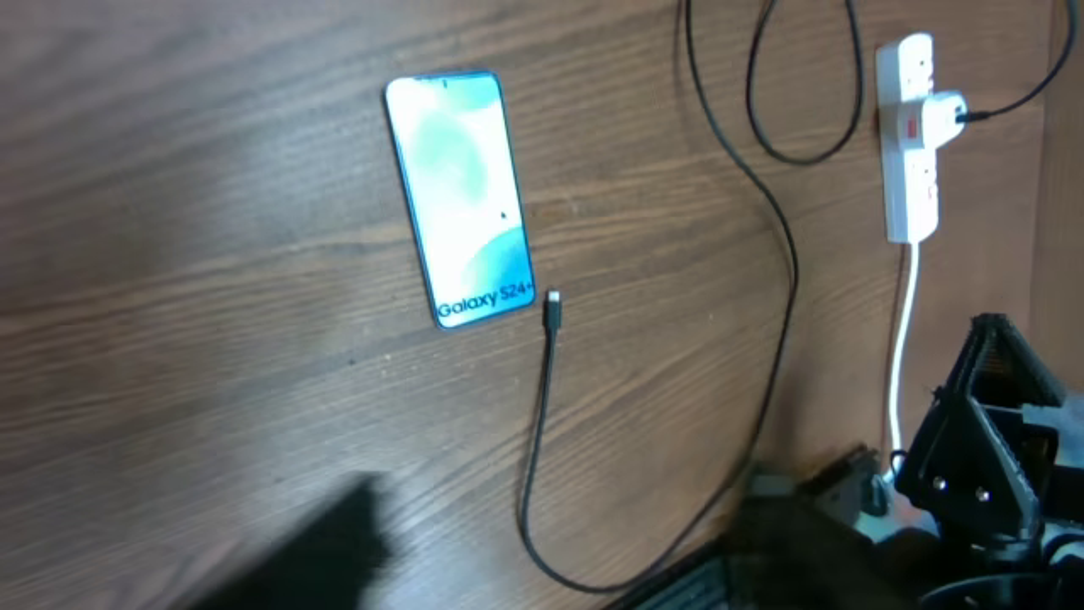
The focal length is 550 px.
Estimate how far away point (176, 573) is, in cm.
32.1
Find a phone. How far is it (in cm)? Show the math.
Pixel: (446, 107)
Edge pixels: (438, 75), (490, 315)
Size in the image = √((490 − 438)² + (315 − 75)²) = 246 px
Physical size ≈ 15.7 cm
Distance = focal length × physical size / size in the image = 550 × 15.7 / 246 = 35.1 cm
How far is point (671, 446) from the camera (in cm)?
49.6
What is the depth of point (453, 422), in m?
0.390
